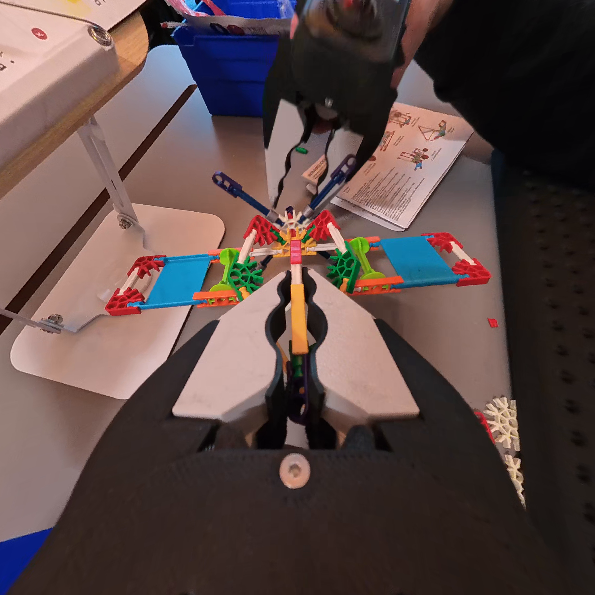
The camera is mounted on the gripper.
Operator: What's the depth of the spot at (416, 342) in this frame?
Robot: 23.7 cm
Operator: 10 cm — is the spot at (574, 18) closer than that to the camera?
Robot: no
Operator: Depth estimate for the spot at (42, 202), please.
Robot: 35.7 cm
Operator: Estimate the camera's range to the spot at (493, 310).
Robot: 24.5 cm
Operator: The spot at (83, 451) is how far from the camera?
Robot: 21.4 cm
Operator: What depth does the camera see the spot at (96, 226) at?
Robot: 33.0 cm
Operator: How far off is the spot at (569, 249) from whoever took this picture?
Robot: 24.5 cm
